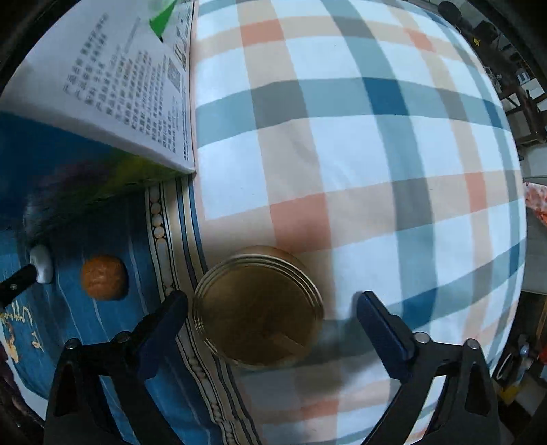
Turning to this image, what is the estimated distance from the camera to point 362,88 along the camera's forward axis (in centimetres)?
10.7

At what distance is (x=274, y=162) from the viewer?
0.115 meters

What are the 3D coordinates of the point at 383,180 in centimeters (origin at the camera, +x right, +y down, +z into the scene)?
(6.8, -3.1, 11.2)

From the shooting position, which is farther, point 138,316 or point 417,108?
point 138,316

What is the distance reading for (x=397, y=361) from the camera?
0.060 metres

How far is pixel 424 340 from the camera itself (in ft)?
0.197

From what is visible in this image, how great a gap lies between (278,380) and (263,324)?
0.071m

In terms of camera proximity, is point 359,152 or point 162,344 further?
point 359,152

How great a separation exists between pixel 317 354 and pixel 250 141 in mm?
141

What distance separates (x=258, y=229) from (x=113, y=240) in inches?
4.40

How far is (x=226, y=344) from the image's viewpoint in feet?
0.310

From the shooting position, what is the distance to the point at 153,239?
0.404 feet

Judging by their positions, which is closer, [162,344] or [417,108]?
[162,344]

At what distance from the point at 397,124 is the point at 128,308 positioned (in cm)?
23.5

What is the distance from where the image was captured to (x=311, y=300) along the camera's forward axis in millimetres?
92

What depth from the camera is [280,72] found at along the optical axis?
11.0cm

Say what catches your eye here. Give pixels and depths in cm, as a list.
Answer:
- checked blanket (359,137): 11.1 cm
- blue striped blanket (101,321): 13.4 cm

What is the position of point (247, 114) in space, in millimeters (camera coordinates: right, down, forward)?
(-15, -72, 114)
